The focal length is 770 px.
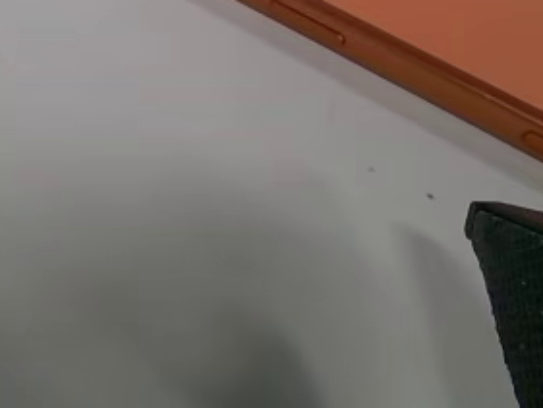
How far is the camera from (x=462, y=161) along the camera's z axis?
14.5 centimetres

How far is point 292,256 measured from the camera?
12.7cm

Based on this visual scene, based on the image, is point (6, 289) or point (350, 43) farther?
point (350, 43)

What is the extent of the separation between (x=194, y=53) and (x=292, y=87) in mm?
21

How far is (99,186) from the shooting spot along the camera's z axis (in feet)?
0.420

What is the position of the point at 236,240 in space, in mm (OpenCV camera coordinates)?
(-6, 6, 127)

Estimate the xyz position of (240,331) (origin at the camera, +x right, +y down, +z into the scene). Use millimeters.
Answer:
(-5, 19, 117)

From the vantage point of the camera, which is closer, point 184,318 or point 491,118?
point 184,318

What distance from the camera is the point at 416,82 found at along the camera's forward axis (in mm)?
153

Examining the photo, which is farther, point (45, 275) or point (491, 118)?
point (491, 118)

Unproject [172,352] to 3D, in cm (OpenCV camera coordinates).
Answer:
(-1.5, 2.2, 11.3)

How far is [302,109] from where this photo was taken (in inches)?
5.81

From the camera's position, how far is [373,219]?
0.134m

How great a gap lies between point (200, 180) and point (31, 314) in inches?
1.49

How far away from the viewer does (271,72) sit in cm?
15.3

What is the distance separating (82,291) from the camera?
11.5cm

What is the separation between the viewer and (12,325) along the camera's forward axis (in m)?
0.110

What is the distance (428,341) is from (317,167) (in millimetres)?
36

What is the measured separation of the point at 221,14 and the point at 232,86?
0.021 meters

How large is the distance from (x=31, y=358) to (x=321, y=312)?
0.044 m

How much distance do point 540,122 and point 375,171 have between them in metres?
0.031
